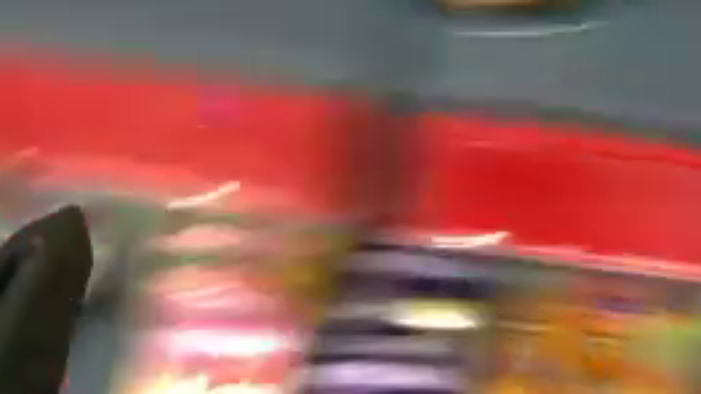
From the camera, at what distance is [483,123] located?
23.5 centimetres

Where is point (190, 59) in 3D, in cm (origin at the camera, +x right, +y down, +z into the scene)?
(-4.5, -3.8, 25.3)

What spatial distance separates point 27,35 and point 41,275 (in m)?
0.177

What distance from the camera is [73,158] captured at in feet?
0.916

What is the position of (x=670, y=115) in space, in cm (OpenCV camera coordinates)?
(8.3, -2.1, 22.7)

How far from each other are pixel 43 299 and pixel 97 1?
0.599 feet

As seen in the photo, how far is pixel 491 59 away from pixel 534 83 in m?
0.015

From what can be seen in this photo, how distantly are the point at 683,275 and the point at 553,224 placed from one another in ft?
0.125

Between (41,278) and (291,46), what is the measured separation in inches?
6.15

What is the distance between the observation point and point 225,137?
259 millimetres

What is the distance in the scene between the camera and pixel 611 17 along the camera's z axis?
9.94 inches

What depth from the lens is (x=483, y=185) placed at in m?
0.242

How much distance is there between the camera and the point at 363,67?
246mm

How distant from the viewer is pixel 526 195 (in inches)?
9.42

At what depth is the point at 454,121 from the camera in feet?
0.781

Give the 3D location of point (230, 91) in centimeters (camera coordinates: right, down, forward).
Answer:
(-3.4, -2.9, 25.1)

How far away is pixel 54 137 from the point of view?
27.7 centimetres

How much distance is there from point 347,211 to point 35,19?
0.110 m
